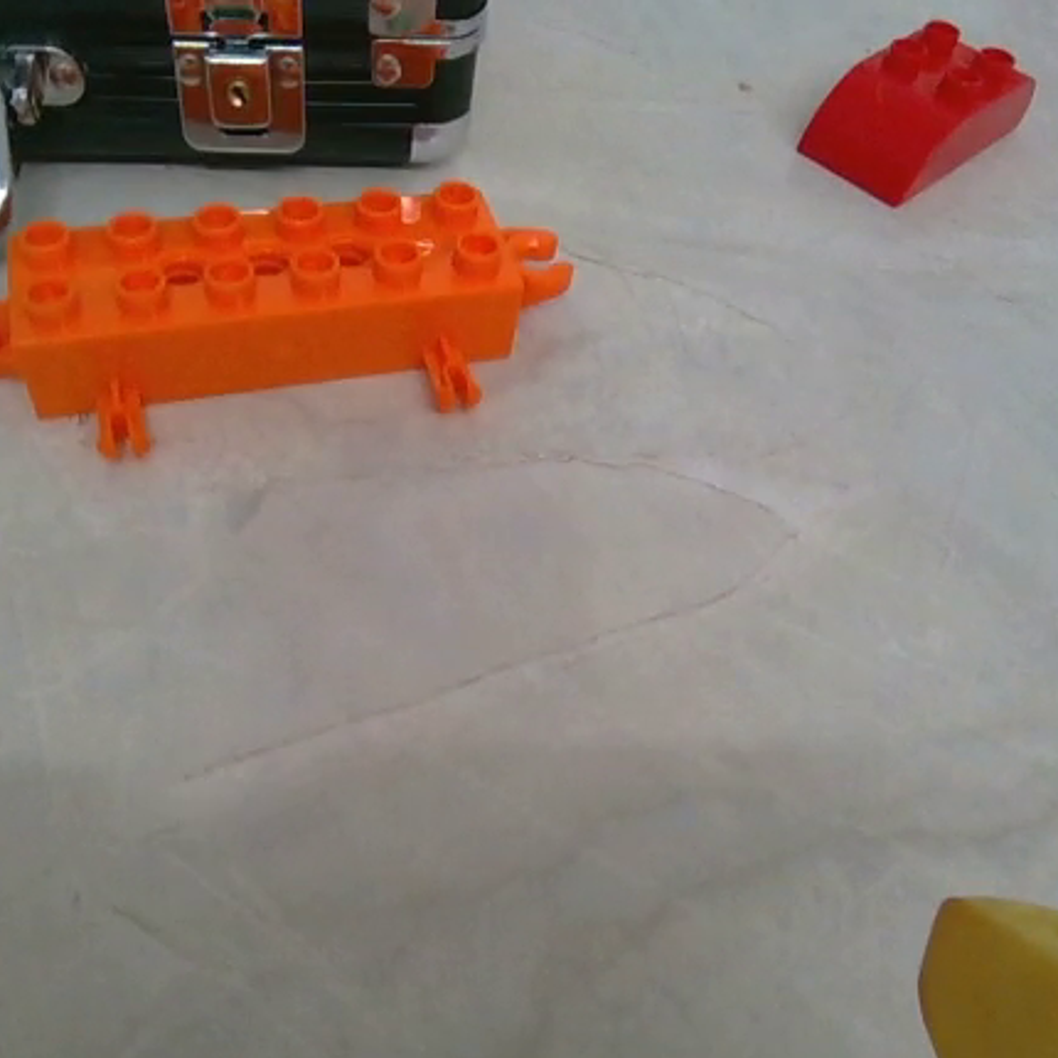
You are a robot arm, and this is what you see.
Query: If the items were numbered upward starting from the bottom of the picture, which of the red block at column 914, row 104 or the orange brick at column 257, row 296 gets the larger number?
Result: the red block
Query: From the camera's angle, does the orange brick at column 257, row 296 head right if it's pushed at the red block at column 914, row 104?
Result: yes
Query: A curtain is raised over the photo from its bottom edge. Which of the red block at column 914, row 104 or the orange brick at column 257, row 296 gets covered first?
Result: the orange brick
Query: Reading this image like a line of English text, which would you reach first, the orange brick at column 257, row 296 or the red block at column 914, row 104?
Result: the orange brick
